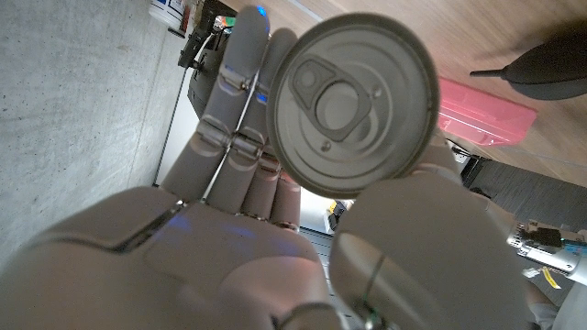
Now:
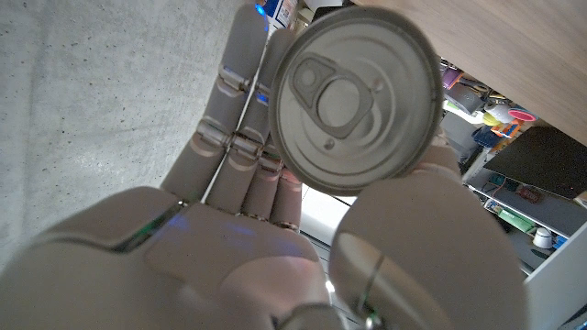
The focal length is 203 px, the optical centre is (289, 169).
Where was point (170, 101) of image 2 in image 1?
[62, 87]
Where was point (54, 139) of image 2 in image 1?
out of view
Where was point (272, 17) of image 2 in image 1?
[165, 5]
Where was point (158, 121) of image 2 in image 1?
[50, 109]
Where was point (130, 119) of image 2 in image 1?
[14, 108]
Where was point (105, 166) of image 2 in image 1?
out of view
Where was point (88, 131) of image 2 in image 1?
out of view
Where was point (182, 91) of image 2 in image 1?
[75, 76]
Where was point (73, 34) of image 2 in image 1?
out of view
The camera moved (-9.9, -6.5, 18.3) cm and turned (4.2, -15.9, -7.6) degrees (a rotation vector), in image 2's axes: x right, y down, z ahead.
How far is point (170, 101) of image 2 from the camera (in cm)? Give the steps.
Same point in image 1: (62, 87)
Lens distortion: small, but non-square pixels can throw off triangulation
Depth ≈ 71.4 cm
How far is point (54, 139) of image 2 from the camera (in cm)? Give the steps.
Same point in image 1: out of view, so can't triangulate
Depth ≈ 41.6 cm
